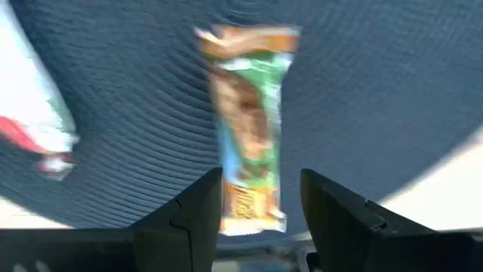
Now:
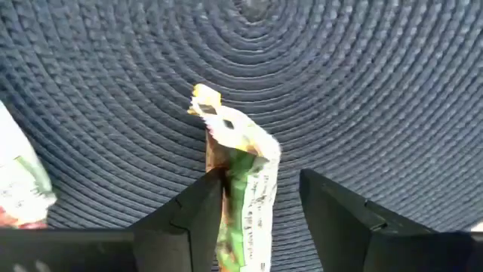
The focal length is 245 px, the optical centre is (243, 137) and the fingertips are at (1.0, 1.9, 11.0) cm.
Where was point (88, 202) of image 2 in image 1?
[108, 145]
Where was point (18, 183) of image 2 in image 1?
[47, 121]
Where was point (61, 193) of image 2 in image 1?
[85, 135]
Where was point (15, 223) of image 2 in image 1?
[43, 151]
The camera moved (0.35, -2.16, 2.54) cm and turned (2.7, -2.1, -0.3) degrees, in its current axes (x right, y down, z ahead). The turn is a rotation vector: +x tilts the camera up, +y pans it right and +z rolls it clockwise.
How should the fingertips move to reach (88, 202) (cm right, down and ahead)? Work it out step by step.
Match in image 1: (108, 145)
Lens distortion: small
Corrected for the turn = (108, 145) rotated by (-2.7, 2.1, 0.3) degrees = (119, 156)
Disparity in y = 156 − 202 = -46 px
Pixels from centre = 156 − 137 = 19 px
Depth = (focal length × move down − pixels from centre × move ahead) ÷ disparity = (245 × (-2.16) − 19 × 2.54) ÷ (-46) = (-529.2 − 48.26) ÷ (-46) = -577.46 ÷ (-46) = 12.6 cm
Right of the camera = (x − centre x) × depth ÷ focal length = (88 − 243) × 12.6 ÷ 245 = -8.0 cm
Down from the camera = (y − centre y) × depth ÷ focal length = (202 − 137) × 12.6 ÷ 245 = 3.3 cm
Offset = (right, down, depth) − fingertips = (-8.0, 3.3, 12.6) − (1.0, 1.9, 11.0) = (-9.0, 1.4, 1.6) cm
Between the fingers? no
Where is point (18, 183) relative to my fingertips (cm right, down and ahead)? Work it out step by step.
Match in image 1: (47, 121)
Lens distortion: small
Corrected for the turn = (47, 121) rotated by (-2.7, 2.1, 0.3) degrees = (62, 132)
Disparity in y = 132 − 183 = -51 px
Pixels from centre = 132 − 137 = -5 px
Depth = (focal length × move down − pixels from centre × move ahead) ÷ disparity = (245 × (-2.16) − (-5) × 2.54) ÷ (-51) = (-529.2 − (-12.7)) ÷ (-51) = -516.5 ÷ (-51) = 10.1 cm
Right of the camera = (x − centre x) × depth ÷ focal length = (18 − 243) × 10.1 ÷ 245 = -9.3 cm
Down from the camera = (y − centre y) × depth ÷ focal length = (183 − 137) × 10.1 ÷ 245 = 1.9 cm
Offset = (right, down, depth) − fingertips = (-9.3, 1.9, 10.1) − (1.0, 1.9, 11.0) = (-10.3, 0.0, -0.9) cm
Between the fingers? no
